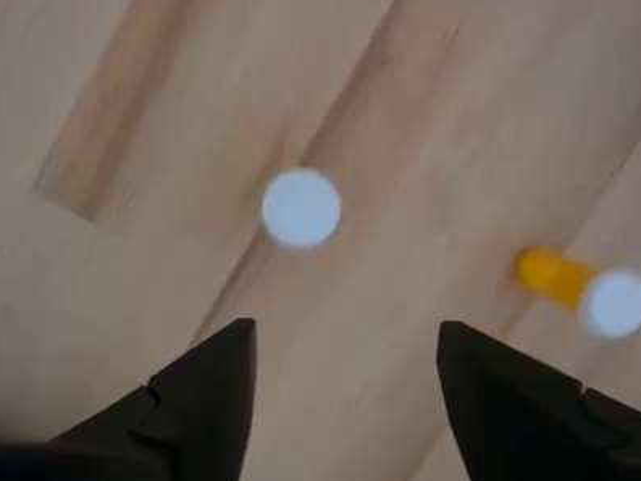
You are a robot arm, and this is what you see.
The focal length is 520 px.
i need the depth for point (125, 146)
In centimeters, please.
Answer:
Around 22.3 centimeters.
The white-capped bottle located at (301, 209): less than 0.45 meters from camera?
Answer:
Yep.
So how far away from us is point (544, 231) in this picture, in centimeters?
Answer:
The camera is 26.9 centimeters from point (544, 231).
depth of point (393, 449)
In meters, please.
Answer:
0.277 meters.
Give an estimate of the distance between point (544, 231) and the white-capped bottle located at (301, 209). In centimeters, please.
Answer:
14.9 centimeters
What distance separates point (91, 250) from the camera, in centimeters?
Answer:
Point (91, 250) sits about 22.8 centimeters away.
